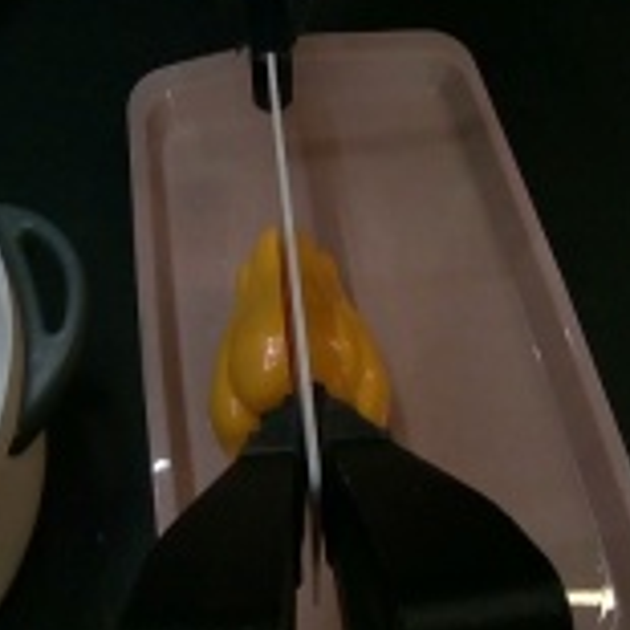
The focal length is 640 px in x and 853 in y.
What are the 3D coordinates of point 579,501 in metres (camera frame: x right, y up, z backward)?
(0.090, -0.048, -0.219)

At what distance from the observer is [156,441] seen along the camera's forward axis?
8.08 inches

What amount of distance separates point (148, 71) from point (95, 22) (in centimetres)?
3.6

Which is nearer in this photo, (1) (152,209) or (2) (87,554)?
(2) (87,554)

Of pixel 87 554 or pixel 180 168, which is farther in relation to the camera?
pixel 180 168

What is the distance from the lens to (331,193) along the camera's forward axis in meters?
0.265

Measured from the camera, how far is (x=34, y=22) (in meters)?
0.297

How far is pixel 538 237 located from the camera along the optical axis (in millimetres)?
249

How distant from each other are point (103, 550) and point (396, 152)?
0.550 ft

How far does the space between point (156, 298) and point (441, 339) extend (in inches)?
4.16

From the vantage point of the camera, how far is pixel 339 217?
0.853ft

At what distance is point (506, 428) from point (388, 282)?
2.37 inches

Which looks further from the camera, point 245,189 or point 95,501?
point 245,189

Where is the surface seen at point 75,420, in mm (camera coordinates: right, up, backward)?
(-84, -28, -219)

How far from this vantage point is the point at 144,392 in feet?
0.700

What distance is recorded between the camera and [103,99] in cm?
28.1

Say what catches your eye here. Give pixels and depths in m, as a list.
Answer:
- pink tray (567, 298): 0.239 m

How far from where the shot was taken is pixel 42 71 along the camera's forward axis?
285 millimetres
